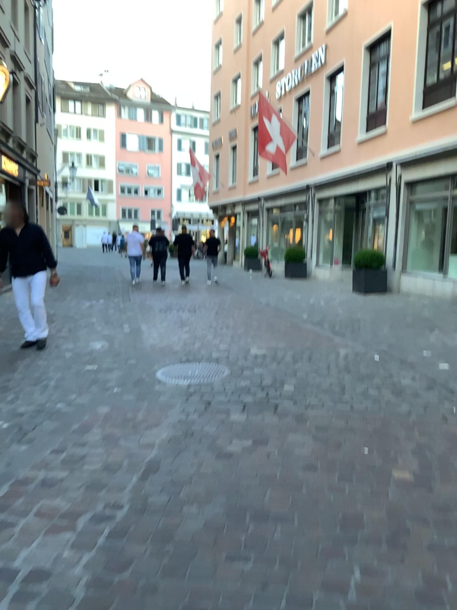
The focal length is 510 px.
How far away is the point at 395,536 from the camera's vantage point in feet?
7.18

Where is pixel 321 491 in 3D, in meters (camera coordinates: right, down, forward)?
(0.47, 0.97, 2.57)

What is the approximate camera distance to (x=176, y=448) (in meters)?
3.09

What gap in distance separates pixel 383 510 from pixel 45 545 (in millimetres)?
1518

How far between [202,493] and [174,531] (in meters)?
0.36

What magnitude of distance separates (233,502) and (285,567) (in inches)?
20.4

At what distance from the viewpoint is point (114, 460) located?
2906 millimetres

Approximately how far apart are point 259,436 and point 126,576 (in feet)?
5.08

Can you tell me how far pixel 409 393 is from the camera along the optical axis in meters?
4.41

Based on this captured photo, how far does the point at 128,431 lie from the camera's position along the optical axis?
336cm

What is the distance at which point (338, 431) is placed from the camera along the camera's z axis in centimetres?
344

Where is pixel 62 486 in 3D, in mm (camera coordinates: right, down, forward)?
(-844, 956, 2586)

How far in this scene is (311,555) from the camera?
2031mm

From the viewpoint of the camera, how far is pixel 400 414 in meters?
3.84

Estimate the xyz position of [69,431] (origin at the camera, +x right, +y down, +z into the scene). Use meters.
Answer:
(-1.05, 0.88, 3.35)

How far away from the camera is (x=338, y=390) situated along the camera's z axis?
175 inches
